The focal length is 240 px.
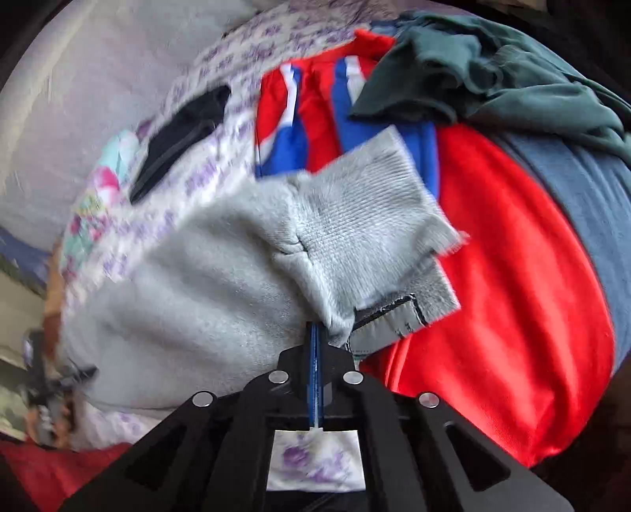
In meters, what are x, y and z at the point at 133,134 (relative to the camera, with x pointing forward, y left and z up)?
(0.596, 0.671, 0.487)

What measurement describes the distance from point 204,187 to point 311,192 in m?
0.20

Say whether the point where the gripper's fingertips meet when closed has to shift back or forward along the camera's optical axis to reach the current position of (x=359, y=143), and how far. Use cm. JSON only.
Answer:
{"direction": "forward", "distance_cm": 3.5}

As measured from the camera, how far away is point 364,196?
11.0 centimetres

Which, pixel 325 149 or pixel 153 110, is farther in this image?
pixel 153 110

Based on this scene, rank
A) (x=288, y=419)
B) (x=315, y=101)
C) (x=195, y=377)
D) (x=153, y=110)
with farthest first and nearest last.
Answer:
(x=153, y=110) > (x=315, y=101) > (x=195, y=377) > (x=288, y=419)

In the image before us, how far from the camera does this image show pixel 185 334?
12.4 centimetres

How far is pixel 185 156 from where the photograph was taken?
1.116ft

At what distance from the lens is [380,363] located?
0.342ft

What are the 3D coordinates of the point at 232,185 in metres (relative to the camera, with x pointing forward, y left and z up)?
(0.230, 0.087, 0.084)

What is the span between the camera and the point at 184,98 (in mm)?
498

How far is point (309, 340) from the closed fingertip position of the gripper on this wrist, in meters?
0.03

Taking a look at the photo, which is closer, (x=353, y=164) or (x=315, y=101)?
(x=353, y=164)

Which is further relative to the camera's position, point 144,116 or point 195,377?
point 144,116

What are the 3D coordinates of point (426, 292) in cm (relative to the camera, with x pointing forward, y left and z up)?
(9.6, -4.7, -1.0)

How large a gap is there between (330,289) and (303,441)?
9.1 cm

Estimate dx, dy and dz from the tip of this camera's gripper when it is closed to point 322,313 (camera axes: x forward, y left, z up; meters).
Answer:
(-0.026, -0.002, 0.017)

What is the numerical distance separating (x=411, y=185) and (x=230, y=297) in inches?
4.25

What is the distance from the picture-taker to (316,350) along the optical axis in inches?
3.56

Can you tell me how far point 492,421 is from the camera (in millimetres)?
74

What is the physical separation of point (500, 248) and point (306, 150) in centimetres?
17.4

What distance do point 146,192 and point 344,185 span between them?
0.46 metres

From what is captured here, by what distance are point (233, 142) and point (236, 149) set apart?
0.03 m

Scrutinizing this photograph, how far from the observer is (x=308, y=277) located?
105 millimetres

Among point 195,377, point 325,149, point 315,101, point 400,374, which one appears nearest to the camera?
point 400,374

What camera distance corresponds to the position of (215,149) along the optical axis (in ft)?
0.96

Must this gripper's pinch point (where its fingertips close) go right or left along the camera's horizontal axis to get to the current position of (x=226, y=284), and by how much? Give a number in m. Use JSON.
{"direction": "left", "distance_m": 0.049}
